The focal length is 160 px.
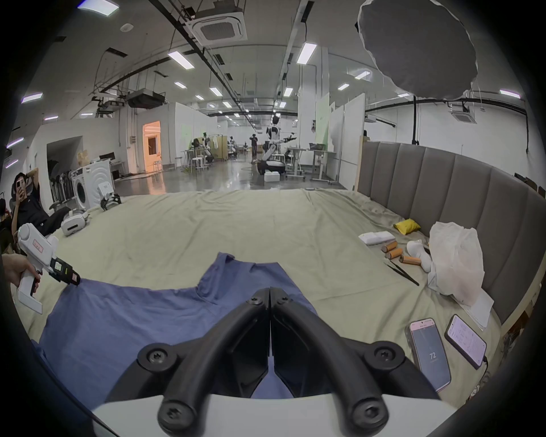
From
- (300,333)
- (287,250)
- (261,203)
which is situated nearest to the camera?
(300,333)

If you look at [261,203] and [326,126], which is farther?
[326,126]

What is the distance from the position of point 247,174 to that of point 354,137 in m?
2.782

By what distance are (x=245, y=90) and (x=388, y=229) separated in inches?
315.56

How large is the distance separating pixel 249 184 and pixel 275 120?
6.187 feet

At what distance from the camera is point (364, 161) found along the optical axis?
878 mm

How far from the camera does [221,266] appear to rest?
34.0 cm

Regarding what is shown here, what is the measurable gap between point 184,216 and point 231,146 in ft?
21.435

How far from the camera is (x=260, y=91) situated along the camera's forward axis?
5.787 meters

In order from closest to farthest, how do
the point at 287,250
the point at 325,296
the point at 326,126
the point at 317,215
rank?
the point at 325,296 → the point at 287,250 → the point at 317,215 → the point at 326,126

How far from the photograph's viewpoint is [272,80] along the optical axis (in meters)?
5.454

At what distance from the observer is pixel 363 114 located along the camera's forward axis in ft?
6.249

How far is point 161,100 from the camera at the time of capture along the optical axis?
451.0 cm

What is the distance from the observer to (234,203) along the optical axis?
74.5 cm

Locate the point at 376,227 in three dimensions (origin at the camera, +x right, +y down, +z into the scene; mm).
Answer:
(394, 33, 534)

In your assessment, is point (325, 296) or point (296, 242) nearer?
point (325, 296)

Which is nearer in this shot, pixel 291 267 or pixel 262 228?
pixel 291 267

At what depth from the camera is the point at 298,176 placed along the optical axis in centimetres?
373.2

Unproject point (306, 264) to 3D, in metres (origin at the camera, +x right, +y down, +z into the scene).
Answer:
(0.078, 0.109, 0.372)

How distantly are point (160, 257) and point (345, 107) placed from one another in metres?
3.669

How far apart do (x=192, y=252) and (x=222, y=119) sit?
7502mm

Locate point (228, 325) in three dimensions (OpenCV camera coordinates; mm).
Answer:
(-21, 49, 63)

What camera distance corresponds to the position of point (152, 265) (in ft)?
1.073
